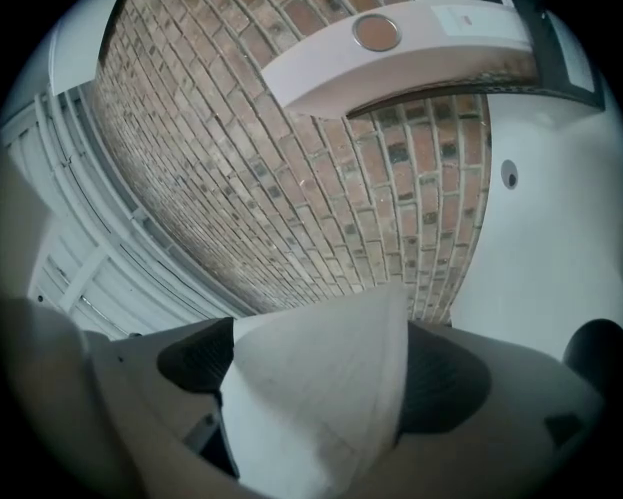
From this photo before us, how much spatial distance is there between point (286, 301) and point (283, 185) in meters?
0.90

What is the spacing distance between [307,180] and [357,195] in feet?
0.45

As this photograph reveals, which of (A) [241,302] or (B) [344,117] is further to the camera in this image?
(A) [241,302]

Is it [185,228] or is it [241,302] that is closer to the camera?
[185,228]

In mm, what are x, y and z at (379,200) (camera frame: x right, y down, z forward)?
(177, -128, 365)

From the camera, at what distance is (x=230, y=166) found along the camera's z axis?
409mm

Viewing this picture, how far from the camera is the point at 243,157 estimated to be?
1.237 feet

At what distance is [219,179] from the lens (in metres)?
0.46

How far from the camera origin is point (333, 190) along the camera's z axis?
386 millimetres

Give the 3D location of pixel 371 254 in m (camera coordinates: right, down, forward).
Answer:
(0.210, 0.017, 0.509)

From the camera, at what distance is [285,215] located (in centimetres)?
49.7

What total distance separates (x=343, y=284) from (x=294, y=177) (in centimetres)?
51.7

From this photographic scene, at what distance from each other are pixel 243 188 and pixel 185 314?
1320 mm

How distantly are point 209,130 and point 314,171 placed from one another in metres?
0.35

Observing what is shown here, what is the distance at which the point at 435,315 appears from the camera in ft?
2.25

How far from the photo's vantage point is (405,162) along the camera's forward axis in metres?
0.28

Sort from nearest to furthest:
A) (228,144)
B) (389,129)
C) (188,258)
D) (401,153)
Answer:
(389,129), (401,153), (228,144), (188,258)

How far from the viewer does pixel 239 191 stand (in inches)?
18.59

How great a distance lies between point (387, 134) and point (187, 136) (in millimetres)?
597

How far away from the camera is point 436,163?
0.829 feet

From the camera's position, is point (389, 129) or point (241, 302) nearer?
point (389, 129)

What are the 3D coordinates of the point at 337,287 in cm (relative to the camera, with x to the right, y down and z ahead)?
(13.0, 19.0, 73.5)

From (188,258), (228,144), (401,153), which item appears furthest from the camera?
(188,258)
